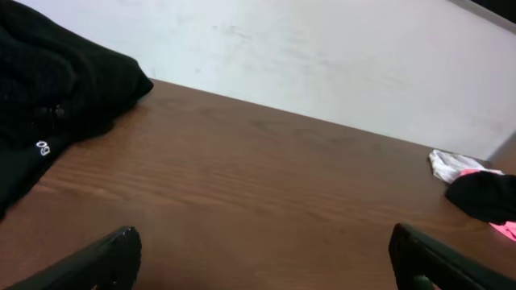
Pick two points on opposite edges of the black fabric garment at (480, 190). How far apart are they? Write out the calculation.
Actual span ≈ 11.0 cm
Endpoints: (480, 171), (480, 220)
Span in pixels = 220 - 171 = 49 px
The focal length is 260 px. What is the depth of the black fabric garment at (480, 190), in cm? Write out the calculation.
Distance from the camera = focal length · actual span / span in pixels = 260 · 11.0 / 49 = 58.4 cm
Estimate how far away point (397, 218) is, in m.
0.448
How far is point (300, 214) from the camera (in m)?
0.373
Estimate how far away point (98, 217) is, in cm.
26.5
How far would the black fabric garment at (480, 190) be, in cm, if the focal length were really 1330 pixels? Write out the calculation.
Distance from the camera = focal length · actual span / span in pixels = 1330 · 11.0 / 49 = 298.6 cm
